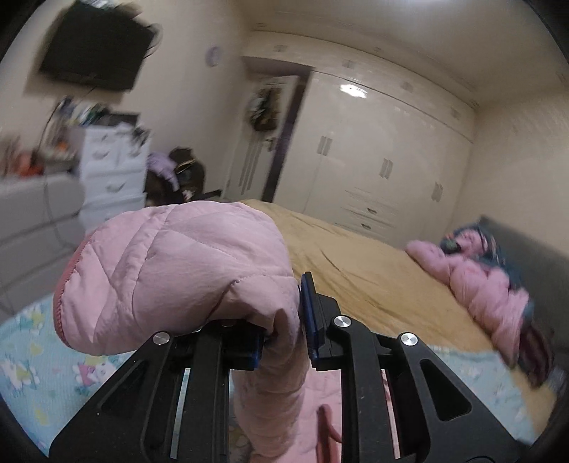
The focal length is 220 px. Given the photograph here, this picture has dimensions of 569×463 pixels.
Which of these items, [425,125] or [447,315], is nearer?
[447,315]

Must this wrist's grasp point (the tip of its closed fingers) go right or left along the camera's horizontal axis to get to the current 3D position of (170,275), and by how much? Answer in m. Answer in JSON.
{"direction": "left", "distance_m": 0.046}

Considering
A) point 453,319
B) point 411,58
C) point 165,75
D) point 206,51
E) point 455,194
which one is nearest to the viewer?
point 453,319

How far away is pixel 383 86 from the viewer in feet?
6.97

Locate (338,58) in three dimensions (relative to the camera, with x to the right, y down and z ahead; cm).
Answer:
(68.3, -212.8, 211.7)

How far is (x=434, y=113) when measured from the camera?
208.7 centimetres

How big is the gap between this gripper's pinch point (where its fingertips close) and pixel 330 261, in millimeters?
954

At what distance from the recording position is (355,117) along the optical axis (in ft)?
7.57

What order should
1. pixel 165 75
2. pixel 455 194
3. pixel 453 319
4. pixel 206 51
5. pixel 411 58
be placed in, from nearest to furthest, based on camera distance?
pixel 453 319
pixel 165 75
pixel 206 51
pixel 411 58
pixel 455 194

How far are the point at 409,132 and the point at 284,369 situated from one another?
2936mm

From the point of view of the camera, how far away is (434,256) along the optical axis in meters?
1.33

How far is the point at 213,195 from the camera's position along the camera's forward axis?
3.18 meters

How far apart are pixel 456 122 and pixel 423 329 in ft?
9.63

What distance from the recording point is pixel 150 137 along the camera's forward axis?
1.17 metres

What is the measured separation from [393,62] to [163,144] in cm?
292.8

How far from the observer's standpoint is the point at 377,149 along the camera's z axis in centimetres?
236.8

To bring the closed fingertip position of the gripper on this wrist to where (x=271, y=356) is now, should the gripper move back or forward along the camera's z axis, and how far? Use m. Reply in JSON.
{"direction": "back", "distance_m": 0.047}

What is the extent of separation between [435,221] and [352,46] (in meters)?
2.57

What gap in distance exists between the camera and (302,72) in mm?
2393

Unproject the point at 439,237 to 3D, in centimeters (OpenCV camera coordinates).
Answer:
(216.1, 15.0, 249.5)

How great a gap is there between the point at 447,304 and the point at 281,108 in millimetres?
2780

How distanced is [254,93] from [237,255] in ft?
11.43

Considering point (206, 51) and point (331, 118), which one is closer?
point (206, 51)

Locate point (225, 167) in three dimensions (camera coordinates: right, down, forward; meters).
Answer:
(-0.915, -0.933, 3.276)

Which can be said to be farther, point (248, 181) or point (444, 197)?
point (248, 181)

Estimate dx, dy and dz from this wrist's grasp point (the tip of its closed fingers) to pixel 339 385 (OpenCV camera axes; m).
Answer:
(0.114, 0.288, 0.220)

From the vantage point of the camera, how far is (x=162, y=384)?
0.04 metres
